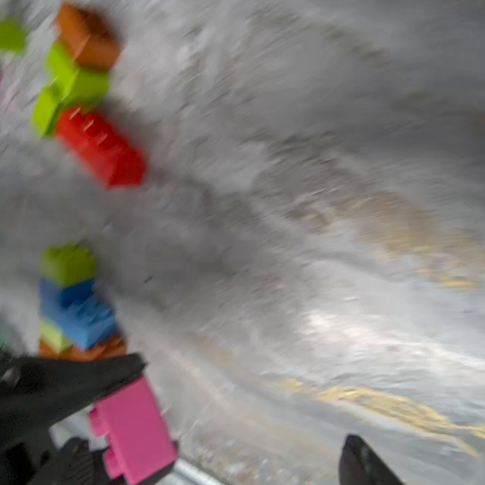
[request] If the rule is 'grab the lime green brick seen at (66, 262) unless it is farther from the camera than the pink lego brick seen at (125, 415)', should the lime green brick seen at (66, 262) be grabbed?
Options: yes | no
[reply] no
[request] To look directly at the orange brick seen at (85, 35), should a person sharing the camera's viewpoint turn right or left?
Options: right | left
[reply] left
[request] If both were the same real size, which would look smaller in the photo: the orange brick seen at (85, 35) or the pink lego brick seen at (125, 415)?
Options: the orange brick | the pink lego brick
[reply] the orange brick
